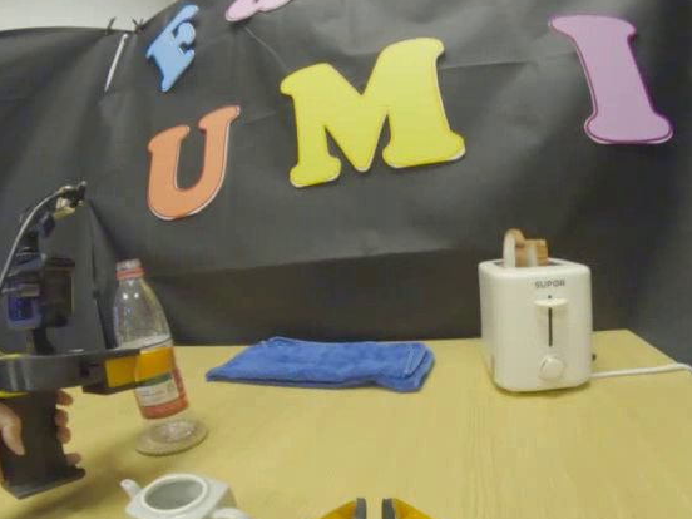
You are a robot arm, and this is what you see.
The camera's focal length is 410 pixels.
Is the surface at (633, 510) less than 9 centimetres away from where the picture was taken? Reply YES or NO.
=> NO.
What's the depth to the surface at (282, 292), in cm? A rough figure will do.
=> 78 centimetres.
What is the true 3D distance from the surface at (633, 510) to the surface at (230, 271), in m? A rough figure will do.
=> 0.81 metres.
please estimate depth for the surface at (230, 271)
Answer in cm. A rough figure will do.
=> 82 centimetres.
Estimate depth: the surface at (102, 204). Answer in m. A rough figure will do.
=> 0.99 metres.
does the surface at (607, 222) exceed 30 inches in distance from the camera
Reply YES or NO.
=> NO.
